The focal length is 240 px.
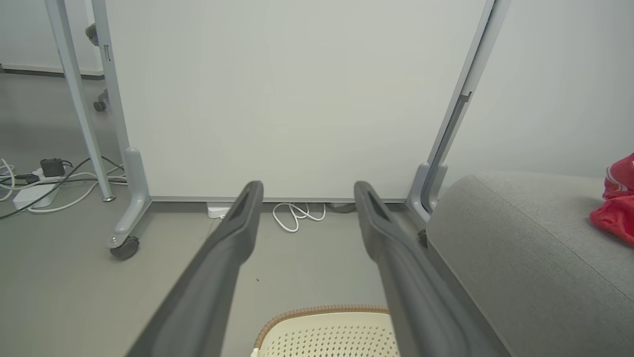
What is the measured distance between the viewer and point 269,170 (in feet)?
2.637

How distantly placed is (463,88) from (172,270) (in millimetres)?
1033

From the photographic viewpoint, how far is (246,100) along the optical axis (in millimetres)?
683

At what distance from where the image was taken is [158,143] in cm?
69.9

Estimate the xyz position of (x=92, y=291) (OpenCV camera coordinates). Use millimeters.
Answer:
(-546, 288, 554)

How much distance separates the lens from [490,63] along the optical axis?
2.452ft

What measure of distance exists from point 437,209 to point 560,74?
68.1 cm

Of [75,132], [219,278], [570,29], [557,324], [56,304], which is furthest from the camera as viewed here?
[75,132]

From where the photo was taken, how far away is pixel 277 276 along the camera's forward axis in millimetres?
668

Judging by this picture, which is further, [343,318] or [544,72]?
[544,72]

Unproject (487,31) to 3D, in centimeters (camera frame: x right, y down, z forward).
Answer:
(50.8, -42.2, 70.3)

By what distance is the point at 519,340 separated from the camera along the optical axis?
418 millimetres

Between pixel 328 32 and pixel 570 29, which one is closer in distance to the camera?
pixel 328 32

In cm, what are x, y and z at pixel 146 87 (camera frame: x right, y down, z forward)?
(-45.1, -22.5, 62.1)

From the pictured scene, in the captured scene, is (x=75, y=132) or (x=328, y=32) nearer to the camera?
(x=328, y=32)

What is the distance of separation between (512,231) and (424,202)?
51.8 cm

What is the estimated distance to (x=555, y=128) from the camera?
917 millimetres

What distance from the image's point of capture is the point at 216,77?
2.100ft

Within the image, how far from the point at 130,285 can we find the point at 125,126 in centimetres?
42.6

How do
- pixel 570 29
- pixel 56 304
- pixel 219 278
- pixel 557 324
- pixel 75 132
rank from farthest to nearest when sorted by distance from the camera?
pixel 75 132
pixel 570 29
pixel 56 304
pixel 557 324
pixel 219 278

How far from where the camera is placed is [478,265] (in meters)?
0.530

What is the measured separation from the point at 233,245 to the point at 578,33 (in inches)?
47.06

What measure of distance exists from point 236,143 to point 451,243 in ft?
2.183
